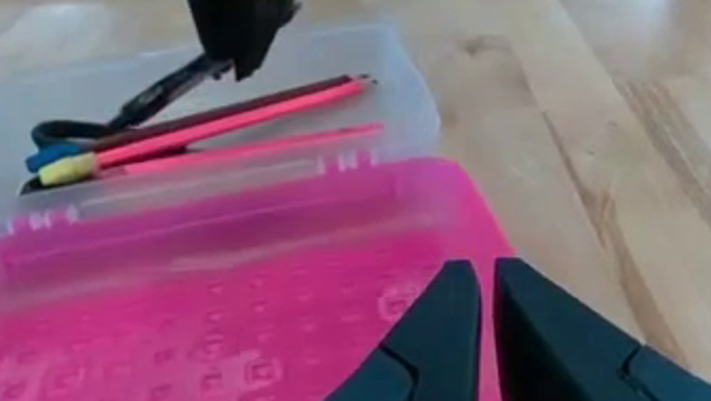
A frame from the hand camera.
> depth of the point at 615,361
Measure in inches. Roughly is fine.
3 in
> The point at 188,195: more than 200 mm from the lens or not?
Yes
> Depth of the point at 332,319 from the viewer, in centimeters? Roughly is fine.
26 cm
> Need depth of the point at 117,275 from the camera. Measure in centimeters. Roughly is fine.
29 cm
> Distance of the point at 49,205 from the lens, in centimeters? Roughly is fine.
32 cm
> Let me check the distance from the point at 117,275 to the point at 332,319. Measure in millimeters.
95 mm
